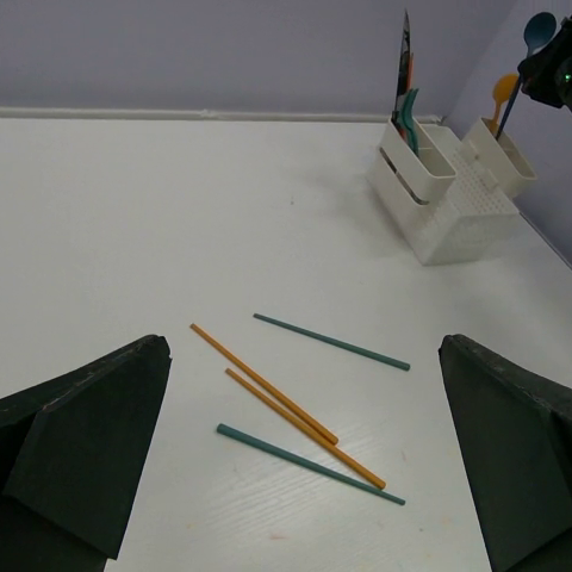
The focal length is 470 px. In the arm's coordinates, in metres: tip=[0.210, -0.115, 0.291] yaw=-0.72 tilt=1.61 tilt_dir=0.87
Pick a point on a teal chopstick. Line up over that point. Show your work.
Teal chopstick: pixel (224, 429)
Going straight down, the gripper lands at: (193, 549)
Gap right in the image ≈ 0.010 m
Gap up in the image ≈ 0.096 m
Image right, in the arm's axes = (cos(yaw), sin(yaw)) = (cos(-0.72), sin(-0.72)) = (0.752, -0.659)
Image up, in the arm's axes = (-sin(yaw), cos(yaw)) = (0.659, 0.752)
Move = gap right × image right + gap up × image up = 0.010 × (0.752, -0.659) + 0.096 × (0.659, 0.752) = (0.071, 0.066) m
New position = tip + move = (0.210, -0.115) + (0.071, 0.066) = (0.281, -0.049) m
Distance to move = √(0.071² + 0.066²) = 0.097 m
Lined up before the move (within 0.02 m)? 0.097 ≥ 0.02, so no
